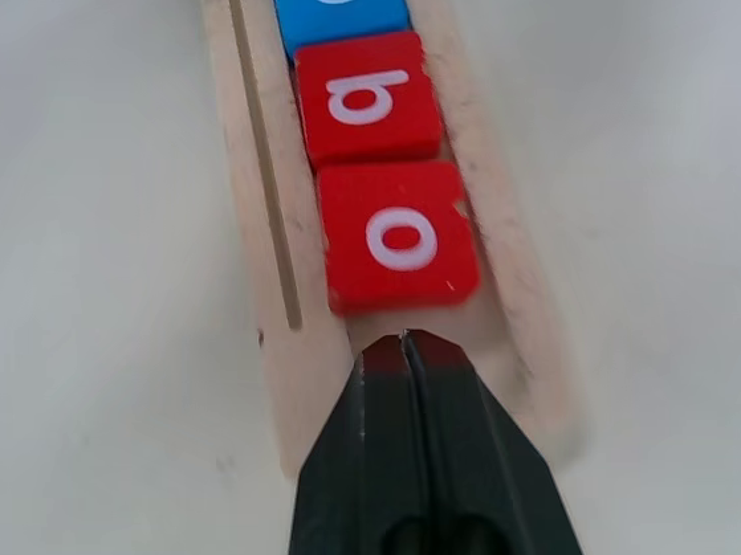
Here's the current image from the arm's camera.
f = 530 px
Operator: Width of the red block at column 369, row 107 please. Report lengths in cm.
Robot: About 2.9 centimeters.
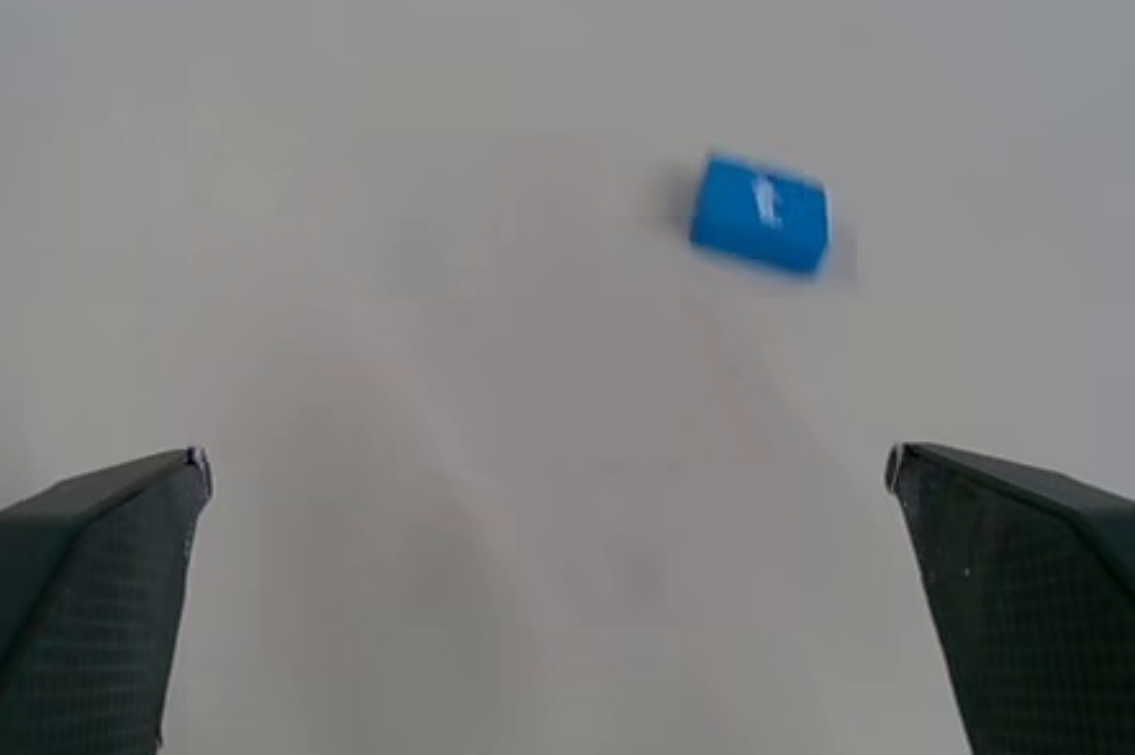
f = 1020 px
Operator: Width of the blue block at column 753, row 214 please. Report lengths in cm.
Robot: About 3.1 centimeters.
